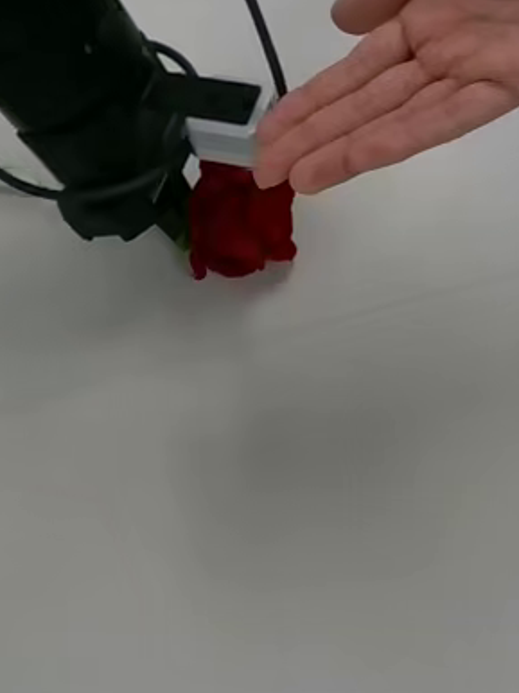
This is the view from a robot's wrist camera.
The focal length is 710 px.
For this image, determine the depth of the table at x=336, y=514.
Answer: It's 0.392 m away.
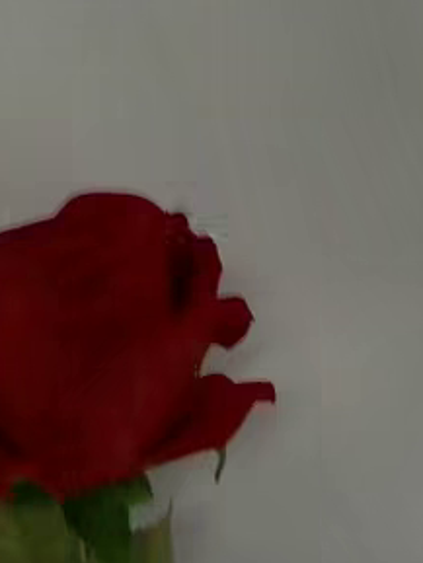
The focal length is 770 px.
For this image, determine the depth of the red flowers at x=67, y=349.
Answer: It's 0.154 m away.
